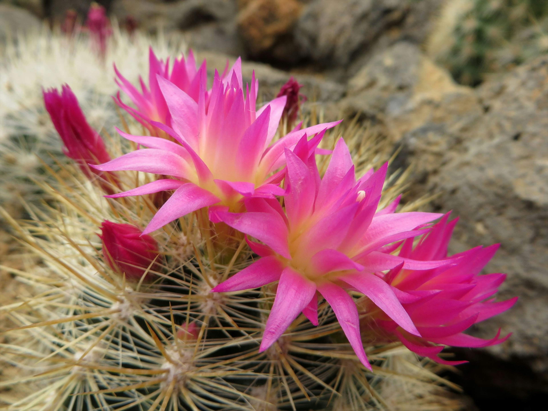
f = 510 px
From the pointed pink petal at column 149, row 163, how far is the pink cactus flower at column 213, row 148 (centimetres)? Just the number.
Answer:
1.2
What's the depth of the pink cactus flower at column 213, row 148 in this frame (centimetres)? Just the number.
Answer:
8.9
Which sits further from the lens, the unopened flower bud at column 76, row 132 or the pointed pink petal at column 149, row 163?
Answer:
unopened flower bud
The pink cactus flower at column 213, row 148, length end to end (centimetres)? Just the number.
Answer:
4.1
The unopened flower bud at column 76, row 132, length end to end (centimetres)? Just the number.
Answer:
2.6
